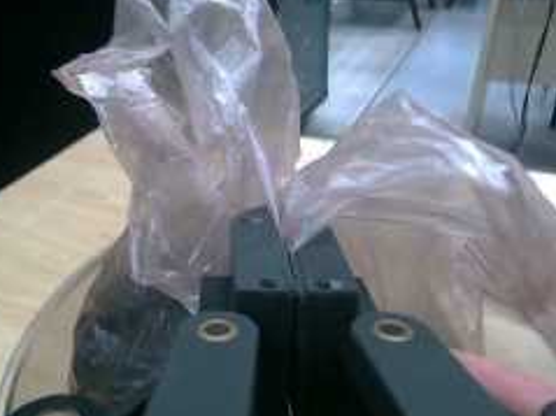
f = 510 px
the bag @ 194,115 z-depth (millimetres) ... 130
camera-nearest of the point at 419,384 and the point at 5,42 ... point at 419,384
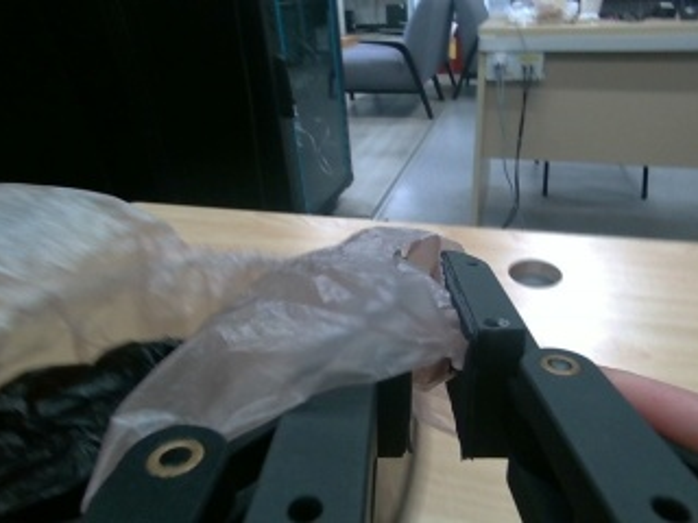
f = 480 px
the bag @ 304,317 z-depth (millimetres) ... 83
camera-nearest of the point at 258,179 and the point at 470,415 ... point at 470,415
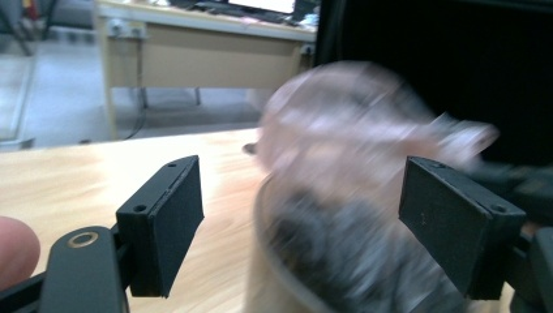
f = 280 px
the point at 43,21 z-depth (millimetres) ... 2659
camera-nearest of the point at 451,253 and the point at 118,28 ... point at 451,253
